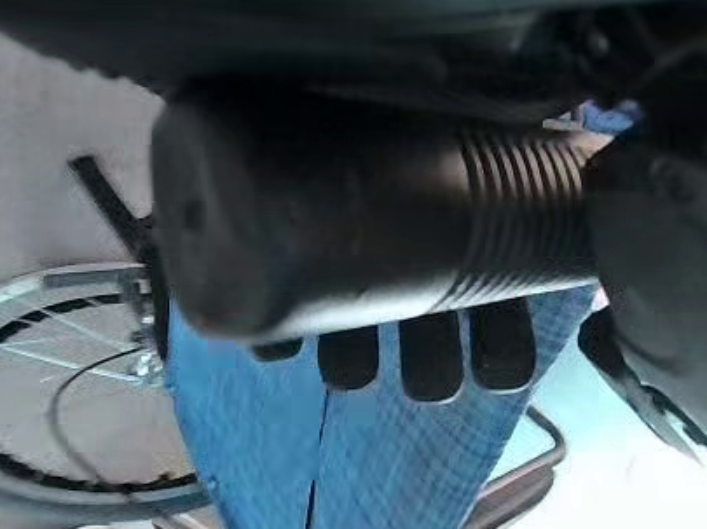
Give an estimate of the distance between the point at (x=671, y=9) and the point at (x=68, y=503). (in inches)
25.8
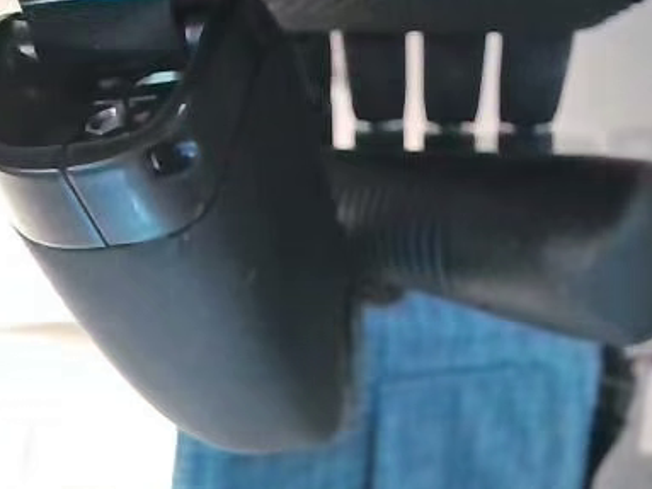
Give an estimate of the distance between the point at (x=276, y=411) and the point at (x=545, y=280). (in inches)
1.9
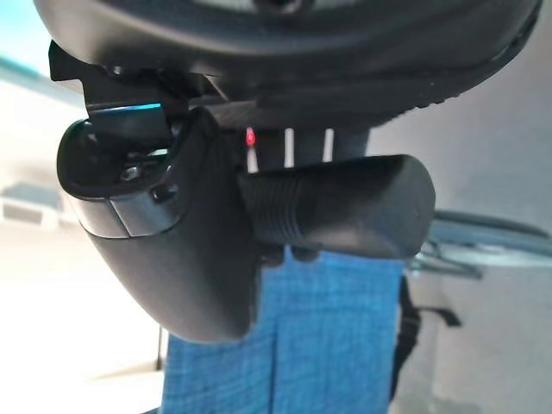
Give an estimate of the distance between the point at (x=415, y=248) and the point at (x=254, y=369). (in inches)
5.3
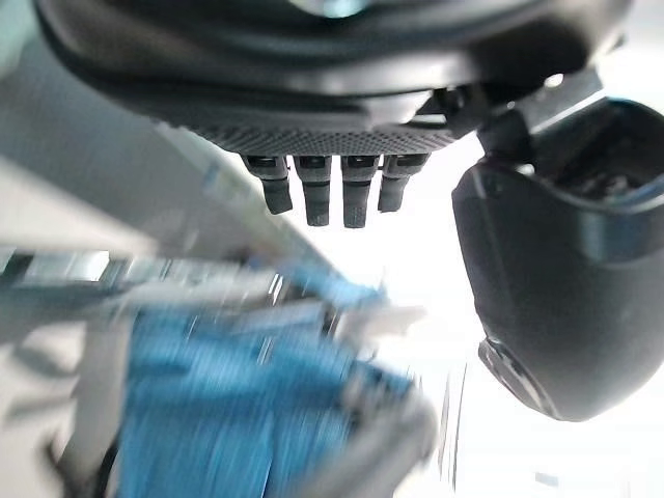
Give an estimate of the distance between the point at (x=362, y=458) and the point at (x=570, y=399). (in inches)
6.8
